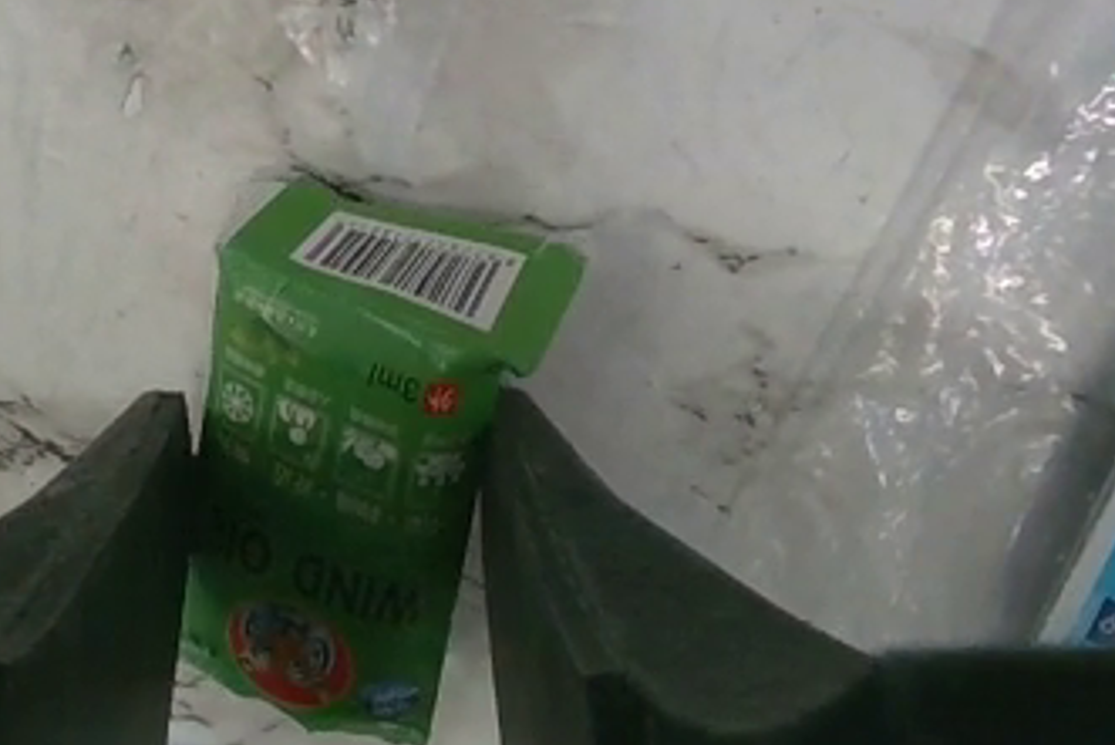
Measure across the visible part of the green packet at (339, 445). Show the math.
Actual size ≈ 5.6 cm
Opposite edges: (257, 691), (419, 209)
Size in pixels = √((419 - 257)² + (691 - 209)²) = 508 px
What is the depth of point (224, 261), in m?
0.133
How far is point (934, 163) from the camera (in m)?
0.131
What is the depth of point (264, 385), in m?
0.134
